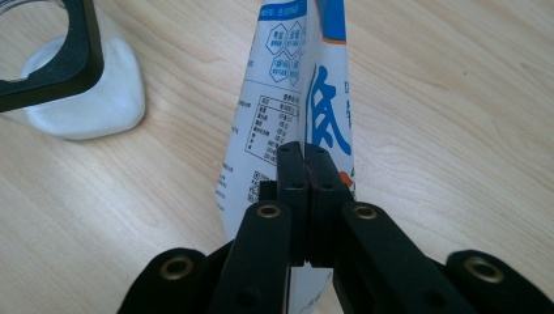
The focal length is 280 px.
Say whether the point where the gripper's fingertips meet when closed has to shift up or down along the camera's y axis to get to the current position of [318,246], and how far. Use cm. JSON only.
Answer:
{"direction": "down", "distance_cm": 1.7}

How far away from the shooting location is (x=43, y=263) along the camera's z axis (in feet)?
0.64

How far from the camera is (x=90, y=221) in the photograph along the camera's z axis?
7.99 inches

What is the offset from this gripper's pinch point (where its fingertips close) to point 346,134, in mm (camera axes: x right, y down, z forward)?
(24, -19, 21)

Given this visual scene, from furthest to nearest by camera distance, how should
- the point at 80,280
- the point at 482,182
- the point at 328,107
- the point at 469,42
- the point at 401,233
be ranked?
the point at 469,42
the point at 482,182
the point at 80,280
the point at 328,107
the point at 401,233

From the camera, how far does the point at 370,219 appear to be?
2.81 inches

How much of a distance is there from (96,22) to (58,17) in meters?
0.12

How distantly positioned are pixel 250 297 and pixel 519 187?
0.852 feet

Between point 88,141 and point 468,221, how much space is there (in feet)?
0.97

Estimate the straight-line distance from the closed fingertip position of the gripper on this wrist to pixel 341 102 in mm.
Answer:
44

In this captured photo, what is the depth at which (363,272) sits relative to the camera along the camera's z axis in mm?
61

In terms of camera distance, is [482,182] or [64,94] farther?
[482,182]

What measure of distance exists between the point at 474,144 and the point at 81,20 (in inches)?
11.02

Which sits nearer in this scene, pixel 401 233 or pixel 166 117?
pixel 401 233

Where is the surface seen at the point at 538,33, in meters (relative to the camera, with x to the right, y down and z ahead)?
(0.232, -0.110, 0.249)

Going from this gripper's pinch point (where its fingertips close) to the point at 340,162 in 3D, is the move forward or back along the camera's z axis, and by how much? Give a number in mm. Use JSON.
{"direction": "forward", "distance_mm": 21}

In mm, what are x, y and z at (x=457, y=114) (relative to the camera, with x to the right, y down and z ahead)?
(150, -36, 231)

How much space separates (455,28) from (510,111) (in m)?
0.09

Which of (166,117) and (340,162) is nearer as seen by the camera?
(340,162)

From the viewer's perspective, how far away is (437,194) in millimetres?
217

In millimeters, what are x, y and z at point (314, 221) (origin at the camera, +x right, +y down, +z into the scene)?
(11, 18, 81)

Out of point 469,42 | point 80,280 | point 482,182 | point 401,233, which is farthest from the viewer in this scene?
point 469,42

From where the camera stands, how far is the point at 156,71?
0.752 ft

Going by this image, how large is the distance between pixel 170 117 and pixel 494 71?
0.897 feet

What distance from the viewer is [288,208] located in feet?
0.25

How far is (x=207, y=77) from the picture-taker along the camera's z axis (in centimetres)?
23.0

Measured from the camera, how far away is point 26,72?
0.19 meters
